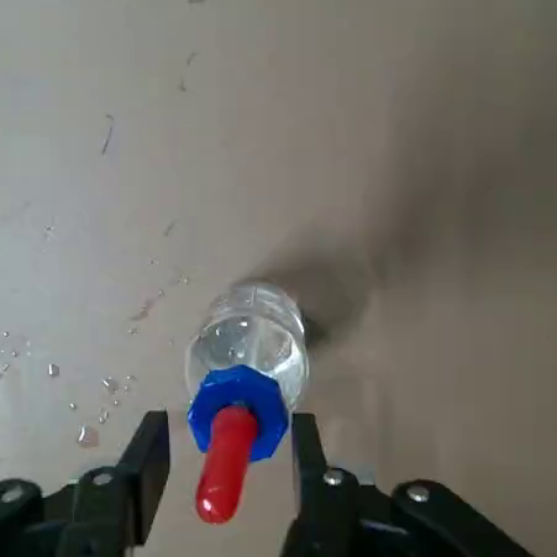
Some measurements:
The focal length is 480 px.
the red dropper span across:
1.3 centimeters
